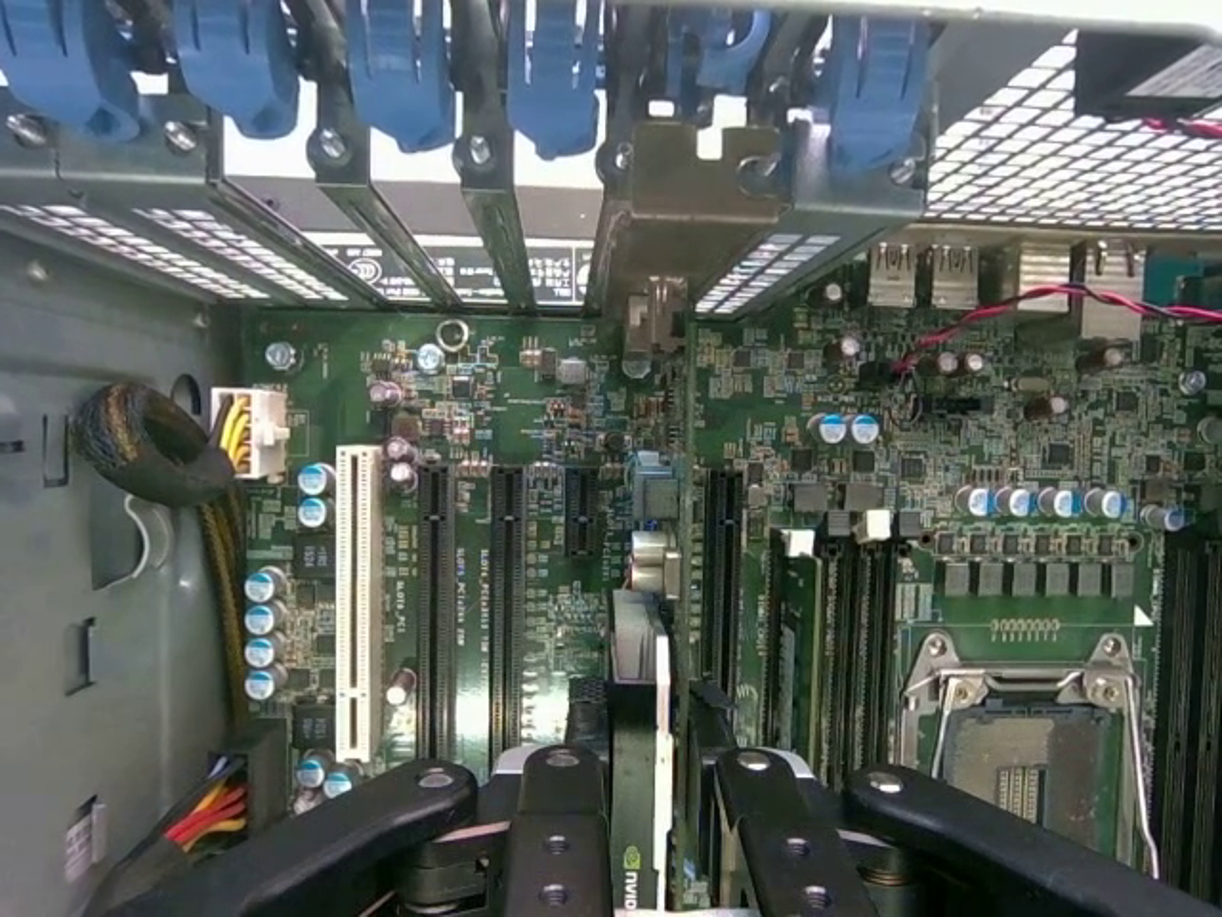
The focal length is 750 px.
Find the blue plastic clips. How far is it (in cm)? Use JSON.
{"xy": [556, 65], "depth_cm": 9.2}
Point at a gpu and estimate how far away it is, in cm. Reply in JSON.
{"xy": [640, 709], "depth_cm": 13.2}
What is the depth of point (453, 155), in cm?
10.5
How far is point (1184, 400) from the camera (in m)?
0.228
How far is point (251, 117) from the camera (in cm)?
9.6
